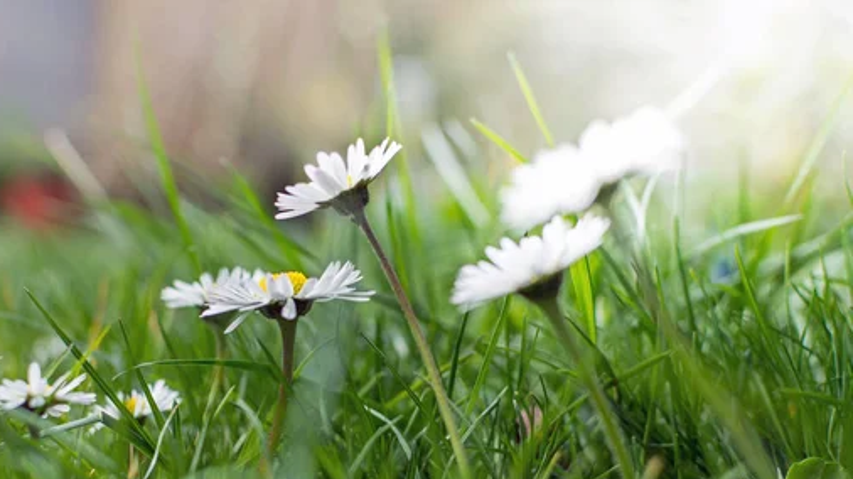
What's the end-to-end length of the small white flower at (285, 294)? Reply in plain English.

close to 2.3 centimetres

